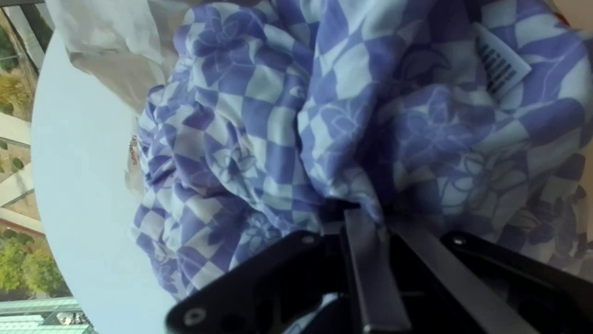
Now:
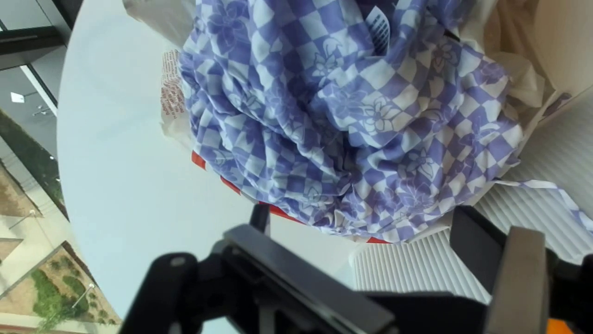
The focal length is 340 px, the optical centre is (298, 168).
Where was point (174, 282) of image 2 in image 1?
on the gripper
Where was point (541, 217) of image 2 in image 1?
out of view
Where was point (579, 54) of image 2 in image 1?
out of view
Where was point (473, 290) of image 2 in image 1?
out of view
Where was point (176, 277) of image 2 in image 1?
on the gripper
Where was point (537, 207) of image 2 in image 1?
out of view
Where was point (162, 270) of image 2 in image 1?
on the gripper
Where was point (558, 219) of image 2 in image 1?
out of view
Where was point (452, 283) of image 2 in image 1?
out of view
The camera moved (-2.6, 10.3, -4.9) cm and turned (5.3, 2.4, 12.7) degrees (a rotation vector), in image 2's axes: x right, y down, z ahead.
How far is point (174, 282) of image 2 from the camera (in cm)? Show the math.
In image 1: it moves with the camera, so can't triangulate
Depth ≈ 9.2 cm
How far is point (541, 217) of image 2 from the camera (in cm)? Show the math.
In image 1: out of view, so can't triangulate
Depth ≈ 27.5 cm
